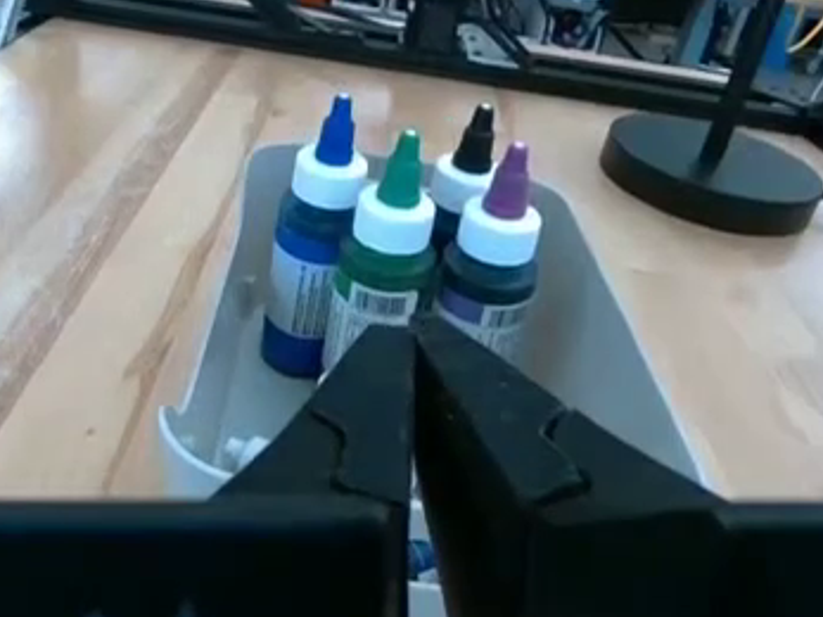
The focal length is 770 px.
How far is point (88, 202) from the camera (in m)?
0.432
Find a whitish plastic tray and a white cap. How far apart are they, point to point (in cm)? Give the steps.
Whitish plastic tray: at (579, 357), depth ≈ 28.2 cm
White cap: at (326, 183), depth ≈ 28.3 cm
Gap across the image ≈ 11.3 cm
Depth gap = 28.3 − 28.2 = 0.1 cm
Straight-line distance = √(gap across the image² + depth gap²) = √(11.3² + 0.1²) = 11.3 cm
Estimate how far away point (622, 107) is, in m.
0.711
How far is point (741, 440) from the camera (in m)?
0.329
